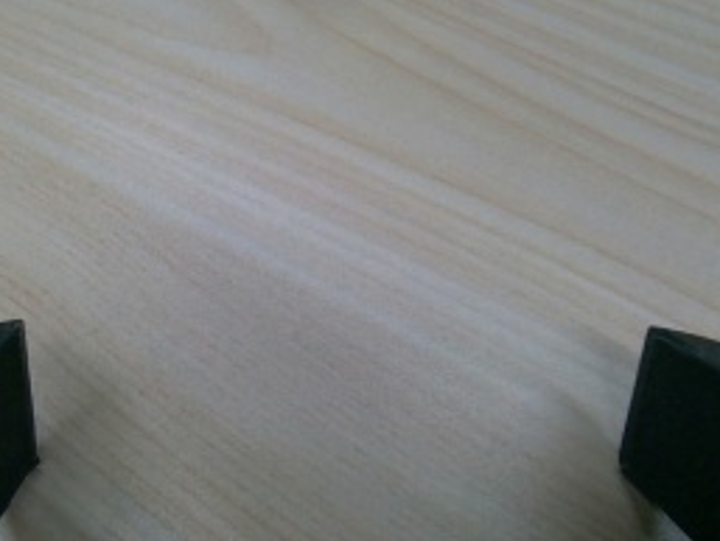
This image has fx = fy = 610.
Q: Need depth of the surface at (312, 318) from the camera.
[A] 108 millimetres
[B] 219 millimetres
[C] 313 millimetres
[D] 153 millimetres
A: A
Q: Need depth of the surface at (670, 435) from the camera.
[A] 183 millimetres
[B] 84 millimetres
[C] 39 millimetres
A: B
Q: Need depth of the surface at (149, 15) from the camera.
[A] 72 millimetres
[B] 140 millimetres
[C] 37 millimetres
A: B
